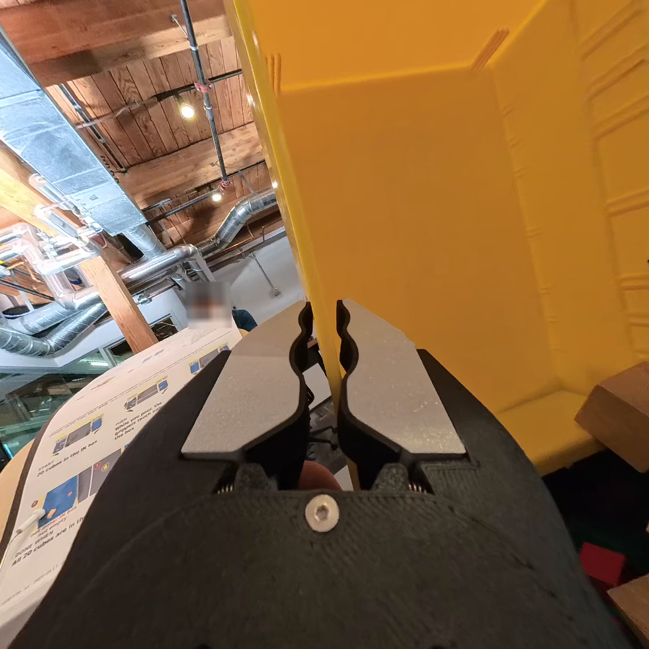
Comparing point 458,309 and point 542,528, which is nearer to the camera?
point 542,528

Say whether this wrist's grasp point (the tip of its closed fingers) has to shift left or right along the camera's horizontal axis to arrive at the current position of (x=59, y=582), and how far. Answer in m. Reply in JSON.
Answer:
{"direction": "left", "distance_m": 0.044}

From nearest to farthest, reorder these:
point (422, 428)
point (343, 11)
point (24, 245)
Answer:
1. point (422, 428)
2. point (343, 11)
3. point (24, 245)

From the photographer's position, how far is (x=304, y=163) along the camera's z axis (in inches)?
7.19

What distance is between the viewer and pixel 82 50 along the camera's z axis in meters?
1.579

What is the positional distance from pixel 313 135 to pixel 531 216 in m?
0.172

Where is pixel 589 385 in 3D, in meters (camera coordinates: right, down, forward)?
(0.195, 0.045, 0.201)

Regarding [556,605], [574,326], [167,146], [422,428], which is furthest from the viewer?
[167,146]

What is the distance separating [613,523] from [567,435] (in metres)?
0.061

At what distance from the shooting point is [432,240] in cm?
20.0

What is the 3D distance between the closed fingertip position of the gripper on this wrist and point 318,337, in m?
0.032

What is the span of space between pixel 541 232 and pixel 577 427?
13.9 cm

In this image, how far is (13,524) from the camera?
275 millimetres

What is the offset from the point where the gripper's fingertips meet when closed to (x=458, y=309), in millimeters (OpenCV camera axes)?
(100, -1, 62)

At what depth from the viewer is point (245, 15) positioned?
0.099 meters

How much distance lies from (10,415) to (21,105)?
409.4cm

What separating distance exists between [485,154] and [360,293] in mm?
143

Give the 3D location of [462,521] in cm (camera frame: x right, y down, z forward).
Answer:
(2.4, 3.5, 4.8)

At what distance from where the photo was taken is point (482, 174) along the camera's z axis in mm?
205

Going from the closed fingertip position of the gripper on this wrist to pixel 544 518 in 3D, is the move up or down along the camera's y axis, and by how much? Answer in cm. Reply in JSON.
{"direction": "down", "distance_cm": 4.7}

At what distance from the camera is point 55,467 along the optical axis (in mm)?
311

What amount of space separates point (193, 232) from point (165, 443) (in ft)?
15.001

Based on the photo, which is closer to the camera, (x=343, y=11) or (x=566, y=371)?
(x=343, y=11)

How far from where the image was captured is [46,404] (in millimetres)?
4015

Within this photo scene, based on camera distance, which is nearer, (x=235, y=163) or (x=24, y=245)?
(x=24, y=245)

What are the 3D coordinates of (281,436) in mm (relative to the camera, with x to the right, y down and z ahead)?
(-11, 28, 67)

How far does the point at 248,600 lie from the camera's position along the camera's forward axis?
40 millimetres
